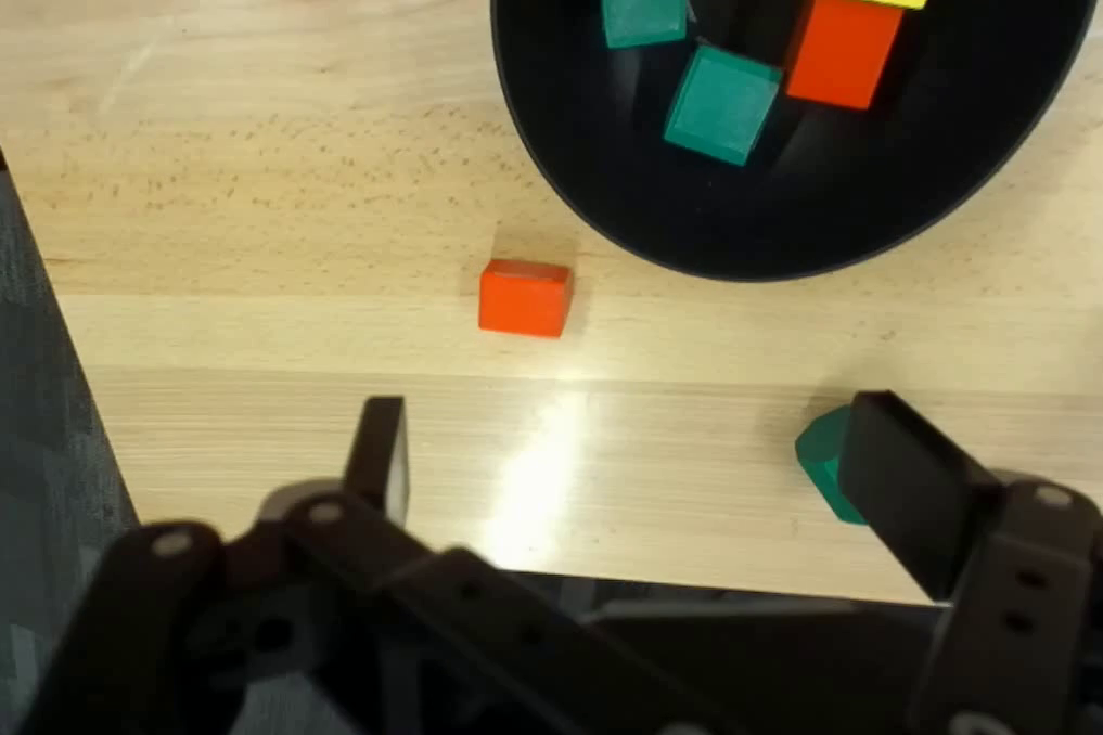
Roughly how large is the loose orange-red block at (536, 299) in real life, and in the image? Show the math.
True size ≈ 4.0 cm
Edge pixels: (479, 293), (569, 304)
Apparent size = √((569 − 479)² + (304 − 293)²) = 91 px
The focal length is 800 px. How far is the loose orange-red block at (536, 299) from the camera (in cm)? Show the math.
Distance = focal length × true size ÷ apparent size = 800 × 4.0 ÷ 91 = 35.2 cm
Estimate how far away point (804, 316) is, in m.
0.345
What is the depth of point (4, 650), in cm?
204.4
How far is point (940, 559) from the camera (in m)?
0.130
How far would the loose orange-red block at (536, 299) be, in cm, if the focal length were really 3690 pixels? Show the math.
Distance = focal length × true size ÷ apparent size = 3690 × 4.0 ÷ 91 = 162.2 cm
